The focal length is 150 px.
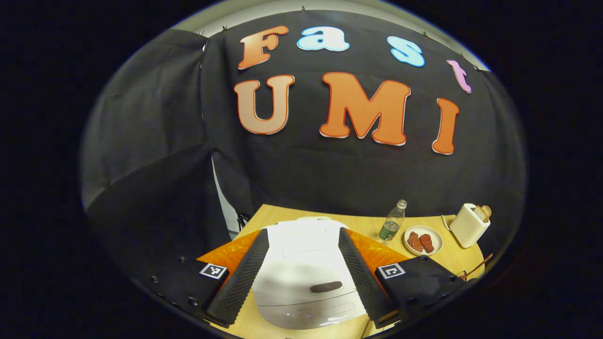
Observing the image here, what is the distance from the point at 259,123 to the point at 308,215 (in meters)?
0.524

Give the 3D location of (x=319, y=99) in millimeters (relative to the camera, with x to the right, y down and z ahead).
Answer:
(65, -311, 513)

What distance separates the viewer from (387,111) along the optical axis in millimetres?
468

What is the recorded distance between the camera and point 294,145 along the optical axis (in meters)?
0.630

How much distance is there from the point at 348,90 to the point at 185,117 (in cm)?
76.5

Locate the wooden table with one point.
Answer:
[447,261]

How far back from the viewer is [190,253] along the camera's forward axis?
0.557m

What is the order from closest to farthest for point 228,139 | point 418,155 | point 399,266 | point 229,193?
point 399,266 < point 418,155 < point 228,139 < point 229,193

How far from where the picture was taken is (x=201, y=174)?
27.54 inches

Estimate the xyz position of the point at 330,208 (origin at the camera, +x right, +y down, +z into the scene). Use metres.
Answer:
(0.143, 0.208, 0.718)

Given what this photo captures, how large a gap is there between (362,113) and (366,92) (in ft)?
0.315

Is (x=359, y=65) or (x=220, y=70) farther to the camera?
(x=220, y=70)

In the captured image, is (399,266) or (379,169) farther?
(379,169)

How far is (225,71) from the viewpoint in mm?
550

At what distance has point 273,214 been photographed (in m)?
0.657

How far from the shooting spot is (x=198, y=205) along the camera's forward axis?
676mm

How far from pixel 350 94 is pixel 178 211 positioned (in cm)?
96.0

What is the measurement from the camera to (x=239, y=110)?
24.69 inches
